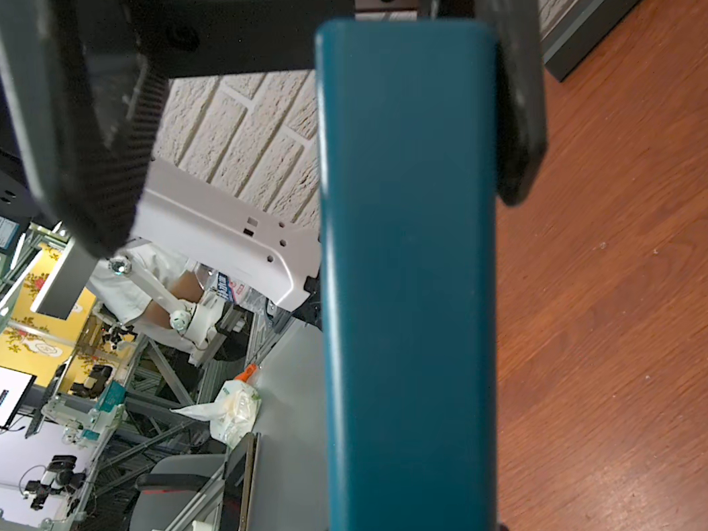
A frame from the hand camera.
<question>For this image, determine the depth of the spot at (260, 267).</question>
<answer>Somewhere near 17.9 in.</answer>
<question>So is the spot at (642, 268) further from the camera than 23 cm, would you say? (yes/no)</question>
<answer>yes</answer>
